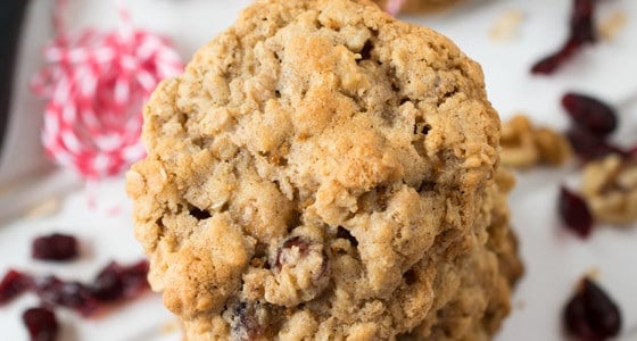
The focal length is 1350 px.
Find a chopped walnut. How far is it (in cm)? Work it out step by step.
Position in the image: (531, 144)
Edges: (501, 138), (570, 152)
Size in pixels = √((570 - 501)² + (152 - 138)²) = 70 px
True size ≈ 1.8 cm
Depth = focal length × true size / size in pixels = 1350 × 1.8 / 70 = 34.7 cm
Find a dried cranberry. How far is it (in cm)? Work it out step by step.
Position in the image: (66, 294)
Edges: (35, 284), (98, 306)
Size in pixels = √((98 - 35)² + (306 - 284)²) = 67 px
True size ≈ 1.6 cm
Depth = focal length × true size / size in pixels = 1350 × 1.6 / 67 = 32.2 cm
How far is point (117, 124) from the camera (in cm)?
35.5
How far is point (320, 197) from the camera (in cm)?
24.6
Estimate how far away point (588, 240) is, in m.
0.334
